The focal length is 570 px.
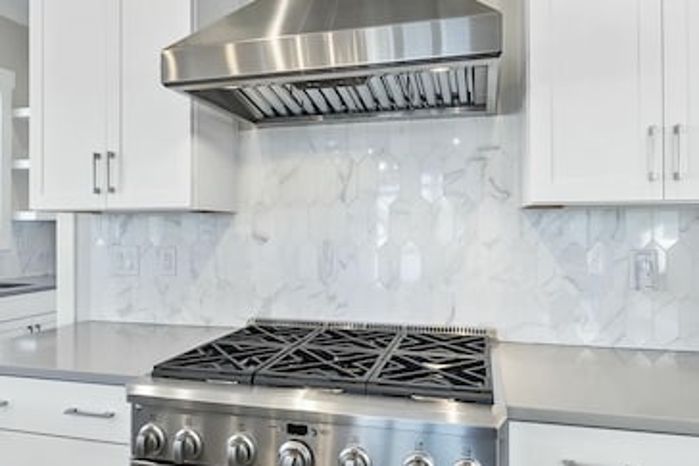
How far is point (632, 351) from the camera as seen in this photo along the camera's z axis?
184 centimetres

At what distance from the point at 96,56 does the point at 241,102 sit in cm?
55

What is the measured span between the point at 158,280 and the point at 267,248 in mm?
509

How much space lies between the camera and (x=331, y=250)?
2.17 m

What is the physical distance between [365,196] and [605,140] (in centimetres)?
87

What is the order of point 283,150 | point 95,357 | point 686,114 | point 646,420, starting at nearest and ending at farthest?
point 646,420 < point 686,114 < point 95,357 < point 283,150

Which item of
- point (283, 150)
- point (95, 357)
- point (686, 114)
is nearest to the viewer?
point (686, 114)

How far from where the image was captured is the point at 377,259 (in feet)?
6.94

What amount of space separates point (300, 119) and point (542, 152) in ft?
3.00

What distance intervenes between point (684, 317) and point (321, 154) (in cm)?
136

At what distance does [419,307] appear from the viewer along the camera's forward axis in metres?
2.07

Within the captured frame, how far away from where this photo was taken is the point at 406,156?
2.08 m

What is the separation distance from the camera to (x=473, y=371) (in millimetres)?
1520

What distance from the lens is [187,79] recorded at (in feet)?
5.41

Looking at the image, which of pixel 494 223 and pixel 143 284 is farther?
pixel 143 284

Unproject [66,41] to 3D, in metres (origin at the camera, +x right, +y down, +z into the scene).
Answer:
(-1.01, -0.69, 2.05)

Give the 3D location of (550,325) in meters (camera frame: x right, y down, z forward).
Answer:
(0.69, 0.31, 1.95)

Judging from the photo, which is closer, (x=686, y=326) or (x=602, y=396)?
(x=602, y=396)

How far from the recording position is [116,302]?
2431 millimetres

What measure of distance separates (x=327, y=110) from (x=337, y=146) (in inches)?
6.2

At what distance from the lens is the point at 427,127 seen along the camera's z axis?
2.05 m

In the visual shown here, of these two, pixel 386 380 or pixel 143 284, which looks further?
pixel 143 284

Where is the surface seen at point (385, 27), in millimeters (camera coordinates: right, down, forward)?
(92, -532, 1473)
